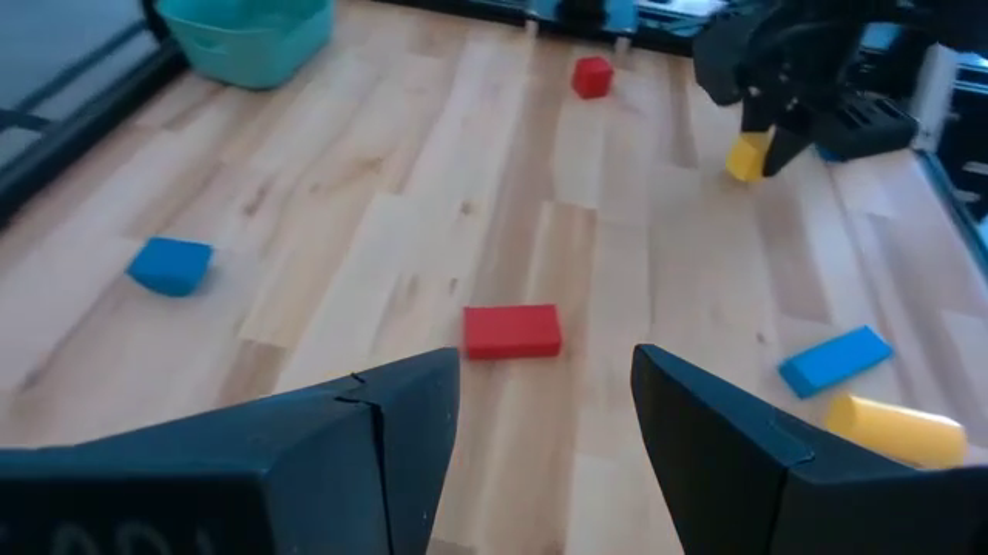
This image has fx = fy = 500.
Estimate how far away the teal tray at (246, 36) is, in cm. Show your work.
Actual span ≈ 13.0 cm
Edge pixels: (178, 44), (324, 44)
Span in pixels = 324 - 178 = 146 px
Depth = focal length * actual span / span in pixels = 500 * 13.0 / 146 = 44.5 cm
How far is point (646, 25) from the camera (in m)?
0.58
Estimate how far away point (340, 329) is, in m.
0.32
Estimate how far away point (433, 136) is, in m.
0.45
